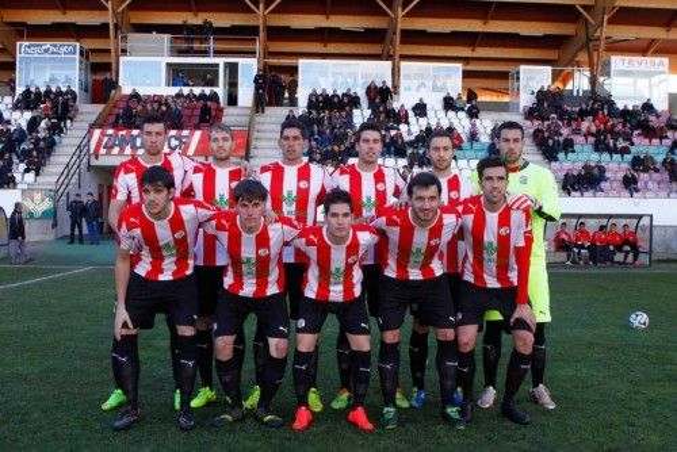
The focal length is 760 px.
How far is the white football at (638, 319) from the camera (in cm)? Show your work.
Endpoints: (628, 320), (649, 320)
Actual span ≈ 23.9 cm
Span in the image = 649 - 628 = 21 px
Depth = focal length * actual span / span in the image = 760 * 23.9 / 21 = 865.0 cm
